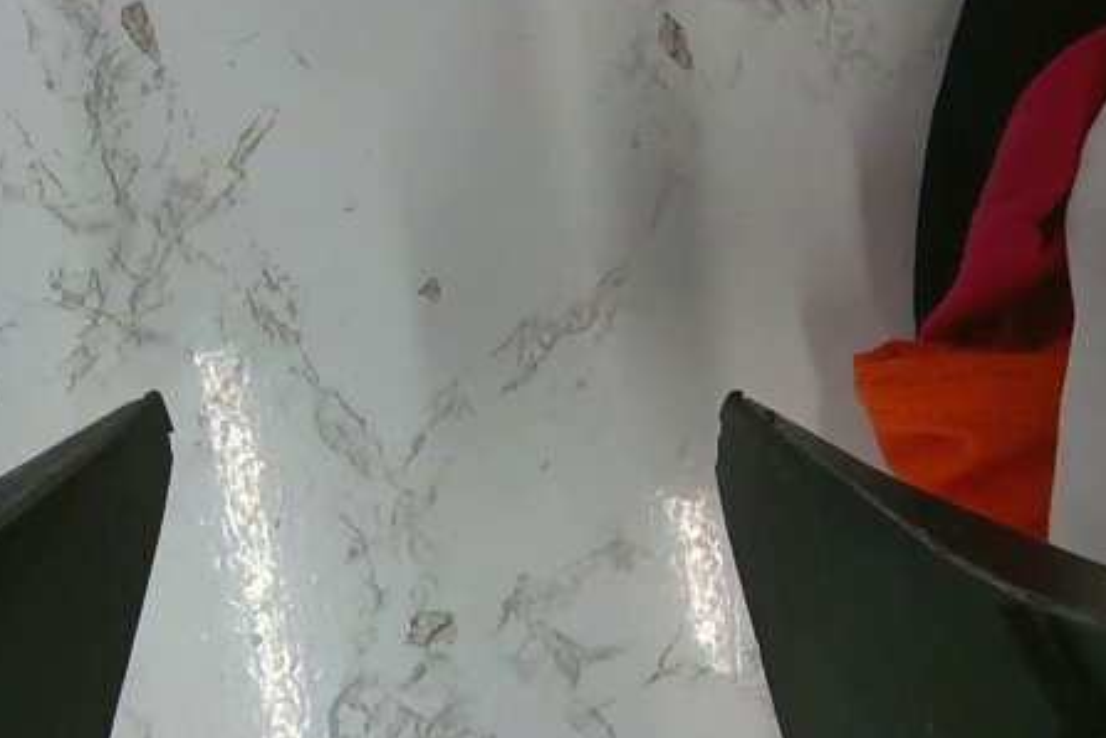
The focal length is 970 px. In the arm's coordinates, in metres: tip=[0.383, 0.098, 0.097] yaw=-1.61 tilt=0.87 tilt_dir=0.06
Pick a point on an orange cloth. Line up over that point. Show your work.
Orange cloth: pixel (961, 417)
Spot straight below the gripper: (484, 376)
Offset right in the image ≈ 0.090 m
Offset up in the image ≈ -0.002 m
Image right, in the arm's axes = (cos(yaw), sin(yaw)) = (cos(-1.61), sin(-1.61)) = (-0.039, -0.999)
Image up, in the arm's axes = (-sin(yaw), cos(yaw)) = (0.999, -0.039)
Move = offset right × image right + offset up × image up = 0.090 × (-0.039, -0.999) + (-0.002) × (0.999, -0.039) = (-0.006, -0.090) m
Target = tip + move = (0.383, 0.098) + (-0.006, -0.090) = (0.377, 0.008) m
Length of the move = √((-0.006)² + (-0.090)²) = 0.090 m
Lined up already (within 0.02 m)? 0.090 ≥ 0.02, so no
